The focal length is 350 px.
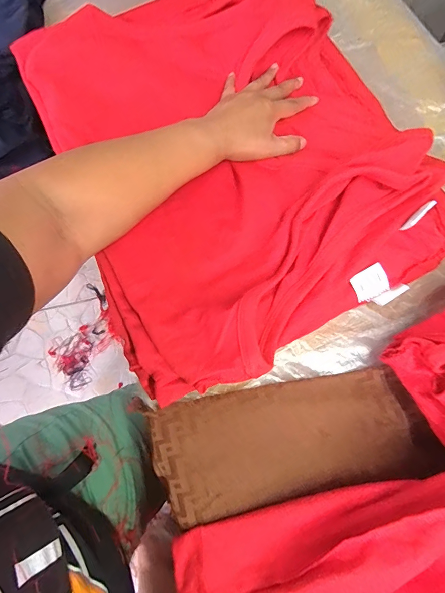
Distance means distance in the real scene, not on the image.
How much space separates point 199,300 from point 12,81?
40.3 cm

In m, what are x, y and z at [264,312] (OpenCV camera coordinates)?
(0.037, 0.014, 0.318)

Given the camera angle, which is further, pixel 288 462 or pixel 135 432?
pixel 135 432

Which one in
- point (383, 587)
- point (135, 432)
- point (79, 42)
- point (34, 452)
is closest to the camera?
point (383, 587)

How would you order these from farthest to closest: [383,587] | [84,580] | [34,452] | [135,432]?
1. [135,432]
2. [34,452]
3. [84,580]
4. [383,587]

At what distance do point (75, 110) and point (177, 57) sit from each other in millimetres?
144

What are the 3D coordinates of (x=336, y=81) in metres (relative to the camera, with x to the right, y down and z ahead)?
(0.140, -0.267, 0.429)

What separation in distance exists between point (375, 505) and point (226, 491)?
0.388 ft

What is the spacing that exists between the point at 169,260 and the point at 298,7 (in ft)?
1.10

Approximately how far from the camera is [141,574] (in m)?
0.72

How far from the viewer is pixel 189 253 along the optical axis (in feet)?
1.14

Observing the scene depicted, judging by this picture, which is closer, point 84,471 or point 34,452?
point 84,471

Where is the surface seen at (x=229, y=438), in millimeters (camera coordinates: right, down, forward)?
(5, 127, 316)

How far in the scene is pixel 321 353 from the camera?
1.132 ft

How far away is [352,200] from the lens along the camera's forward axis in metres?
0.33

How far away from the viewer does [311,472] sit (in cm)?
31.3

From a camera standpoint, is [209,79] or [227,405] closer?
[227,405]

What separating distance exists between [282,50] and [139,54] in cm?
17.2

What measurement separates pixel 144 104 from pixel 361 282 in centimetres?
31.7

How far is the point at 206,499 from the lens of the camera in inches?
11.78

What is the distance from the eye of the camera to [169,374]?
28.7 cm

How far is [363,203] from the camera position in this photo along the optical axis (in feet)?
1.10

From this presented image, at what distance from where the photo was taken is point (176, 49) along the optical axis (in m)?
0.41
